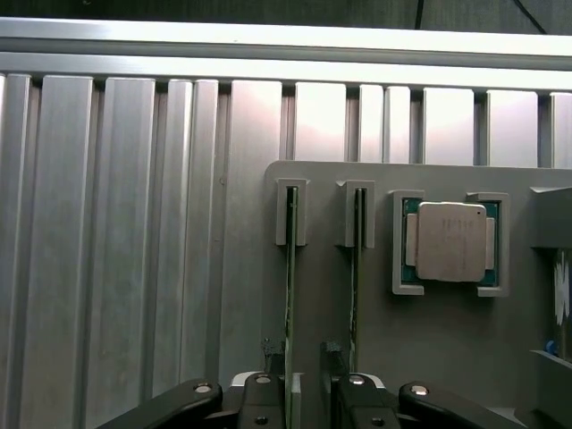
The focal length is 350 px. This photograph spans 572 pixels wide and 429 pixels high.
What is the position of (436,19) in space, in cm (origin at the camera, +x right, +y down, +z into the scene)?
(47.4, -62.5, 109.1)

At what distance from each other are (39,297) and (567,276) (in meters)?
0.302

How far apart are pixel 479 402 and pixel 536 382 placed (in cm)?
3.5

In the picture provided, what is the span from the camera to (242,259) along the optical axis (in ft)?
0.686

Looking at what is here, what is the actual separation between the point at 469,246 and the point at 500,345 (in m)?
0.065

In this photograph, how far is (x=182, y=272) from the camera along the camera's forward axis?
0.690ft

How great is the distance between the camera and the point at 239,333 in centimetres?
20.6

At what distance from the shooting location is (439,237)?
191 mm

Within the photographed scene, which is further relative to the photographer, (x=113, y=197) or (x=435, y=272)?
(x=113, y=197)

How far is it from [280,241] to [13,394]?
18.6cm

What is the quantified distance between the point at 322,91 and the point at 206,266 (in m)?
0.128

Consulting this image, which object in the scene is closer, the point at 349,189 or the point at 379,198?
the point at 349,189

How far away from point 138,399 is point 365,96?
22.8cm

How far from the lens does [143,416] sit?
0.082 meters

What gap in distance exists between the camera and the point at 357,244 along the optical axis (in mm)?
178

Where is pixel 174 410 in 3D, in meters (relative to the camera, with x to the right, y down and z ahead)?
(-0.026, 0.045, 0.081)

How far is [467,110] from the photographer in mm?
217

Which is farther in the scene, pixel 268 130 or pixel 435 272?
pixel 268 130

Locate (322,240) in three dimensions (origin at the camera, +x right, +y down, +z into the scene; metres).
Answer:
(0.022, 0.013, 0.206)

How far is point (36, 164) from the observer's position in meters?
0.216

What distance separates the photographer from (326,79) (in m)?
0.218
